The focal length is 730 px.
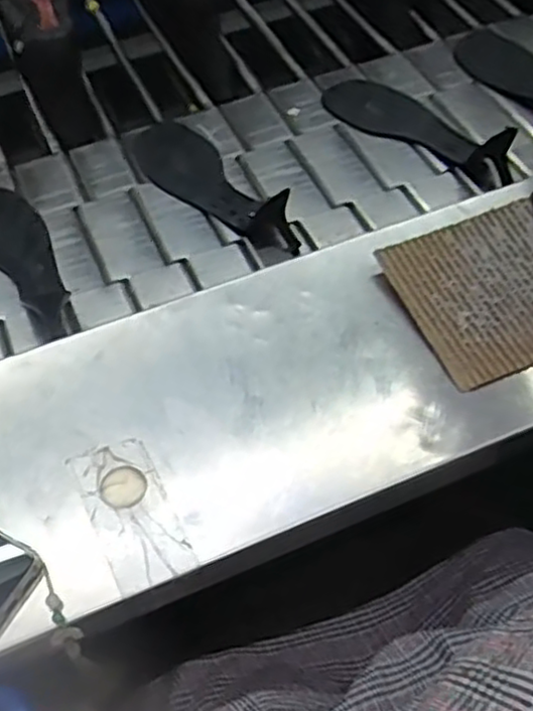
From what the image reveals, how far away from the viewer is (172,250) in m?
0.78

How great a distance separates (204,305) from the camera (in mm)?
666

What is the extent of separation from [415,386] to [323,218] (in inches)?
10.17

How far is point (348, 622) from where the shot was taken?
718 millimetres

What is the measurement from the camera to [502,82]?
937 millimetres

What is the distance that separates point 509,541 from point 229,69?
0.68 metres

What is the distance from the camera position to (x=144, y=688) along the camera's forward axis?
627mm

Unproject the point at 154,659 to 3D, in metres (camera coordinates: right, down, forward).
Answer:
(-0.101, 0.275, 0.638)

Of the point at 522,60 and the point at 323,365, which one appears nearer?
the point at 323,365

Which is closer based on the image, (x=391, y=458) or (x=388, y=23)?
(x=391, y=458)

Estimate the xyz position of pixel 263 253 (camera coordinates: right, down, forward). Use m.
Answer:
(-0.004, -0.107, 0.783)

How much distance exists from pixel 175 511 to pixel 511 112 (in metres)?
0.64

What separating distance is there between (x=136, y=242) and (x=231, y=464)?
31.9 centimetres

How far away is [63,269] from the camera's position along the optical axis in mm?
767

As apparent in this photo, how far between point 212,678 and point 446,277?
0.42 meters

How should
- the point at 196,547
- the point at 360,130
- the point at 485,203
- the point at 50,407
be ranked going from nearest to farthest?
1. the point at 196,547
2. the point at 50,407
3. the point at 485,203
4. the point at 360,130

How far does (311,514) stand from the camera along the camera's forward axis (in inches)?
21.93

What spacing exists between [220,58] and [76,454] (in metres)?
0.61

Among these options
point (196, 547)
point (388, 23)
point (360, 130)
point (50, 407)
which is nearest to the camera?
point (196, 547)

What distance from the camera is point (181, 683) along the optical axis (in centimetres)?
61.3

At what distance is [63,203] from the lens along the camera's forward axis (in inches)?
32.38

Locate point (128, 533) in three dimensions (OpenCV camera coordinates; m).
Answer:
(-0.104, 0.135, 0.540)
